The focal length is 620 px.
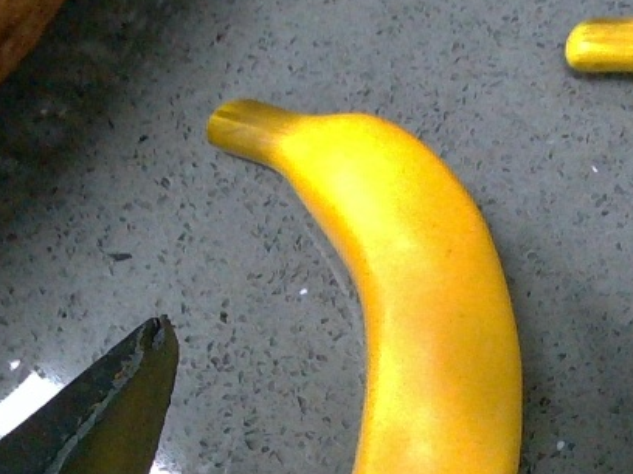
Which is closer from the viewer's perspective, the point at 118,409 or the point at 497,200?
the point at 118,409

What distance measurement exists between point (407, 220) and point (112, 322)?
0.281ft

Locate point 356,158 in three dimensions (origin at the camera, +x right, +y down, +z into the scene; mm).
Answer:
(10, -20, 153)

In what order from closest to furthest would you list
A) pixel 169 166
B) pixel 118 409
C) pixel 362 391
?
pixel 118 409, pixel 362 391, pixel 169 166

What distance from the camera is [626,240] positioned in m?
0.174

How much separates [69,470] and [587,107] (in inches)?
6.85

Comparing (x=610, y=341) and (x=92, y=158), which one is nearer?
(x=610, y=341)

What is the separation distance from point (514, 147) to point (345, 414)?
9.2 centimetres

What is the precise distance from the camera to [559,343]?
0.166 metres

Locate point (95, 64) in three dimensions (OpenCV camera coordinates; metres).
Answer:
(-0.070, -0.055, 0.198)

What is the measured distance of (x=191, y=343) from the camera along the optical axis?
6.68 inches

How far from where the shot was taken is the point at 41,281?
0.580 ft

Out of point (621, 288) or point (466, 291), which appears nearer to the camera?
point (466, 291)

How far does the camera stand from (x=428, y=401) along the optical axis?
0.127 meters

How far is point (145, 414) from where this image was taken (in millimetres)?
91

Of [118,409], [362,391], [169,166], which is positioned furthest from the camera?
[169,166]

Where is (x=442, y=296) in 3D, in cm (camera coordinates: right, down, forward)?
(2.8, 1.3, 13.6)

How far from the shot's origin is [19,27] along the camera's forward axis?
15.9 centimetres

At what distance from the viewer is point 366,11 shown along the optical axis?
0.660ft

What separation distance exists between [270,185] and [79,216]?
0.055m

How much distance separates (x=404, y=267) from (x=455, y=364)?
0.078ft

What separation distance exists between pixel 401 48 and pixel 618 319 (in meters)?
0.105

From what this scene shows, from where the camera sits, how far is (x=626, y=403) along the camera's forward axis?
16.0 cm
